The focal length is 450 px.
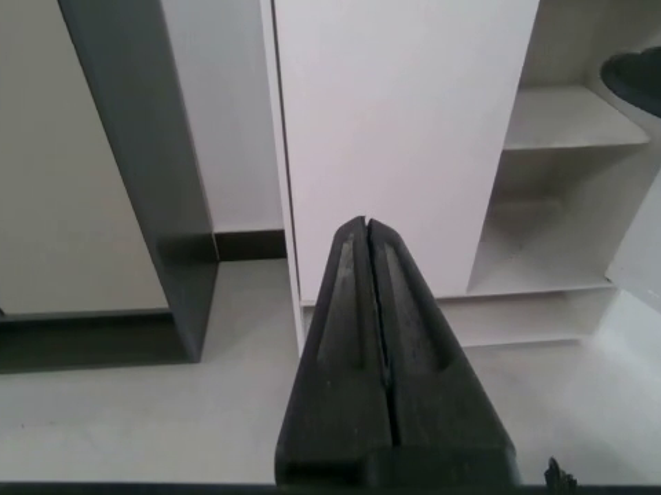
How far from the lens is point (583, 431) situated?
2.010ft

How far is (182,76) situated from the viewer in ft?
2.228

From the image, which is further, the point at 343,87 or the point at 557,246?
the point at 557,246

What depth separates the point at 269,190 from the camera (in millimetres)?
806

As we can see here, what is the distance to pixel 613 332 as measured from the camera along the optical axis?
705mm

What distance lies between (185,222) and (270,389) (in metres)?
0.283

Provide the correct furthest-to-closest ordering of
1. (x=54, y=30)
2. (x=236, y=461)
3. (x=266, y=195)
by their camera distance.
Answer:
1. (x=266, y=195)
2. (x=236, y=461)
3. (x=54, y=30)

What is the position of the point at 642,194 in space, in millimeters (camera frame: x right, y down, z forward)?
(398, -68, 572)

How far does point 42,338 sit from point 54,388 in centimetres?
9.0

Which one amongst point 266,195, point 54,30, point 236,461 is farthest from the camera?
point 266,195

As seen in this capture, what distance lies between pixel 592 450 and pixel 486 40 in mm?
536

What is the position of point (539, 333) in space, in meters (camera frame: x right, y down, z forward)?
(0.327, 0.135, 0.702)

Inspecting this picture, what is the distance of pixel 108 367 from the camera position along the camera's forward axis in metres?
0.698

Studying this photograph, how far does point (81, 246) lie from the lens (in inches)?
21.59

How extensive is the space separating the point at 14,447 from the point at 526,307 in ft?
2.565

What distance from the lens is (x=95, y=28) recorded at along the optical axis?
1.410 ft

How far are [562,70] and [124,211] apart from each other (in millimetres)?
646

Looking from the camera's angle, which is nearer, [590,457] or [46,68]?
[46,68]

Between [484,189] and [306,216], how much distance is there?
0.209m

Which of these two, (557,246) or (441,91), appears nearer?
(441,91)

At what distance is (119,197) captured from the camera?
1.671 ft

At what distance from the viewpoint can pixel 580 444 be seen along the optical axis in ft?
1.967

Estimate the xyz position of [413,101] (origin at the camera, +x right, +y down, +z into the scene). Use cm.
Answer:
(8.3, -14.7, 45.3)
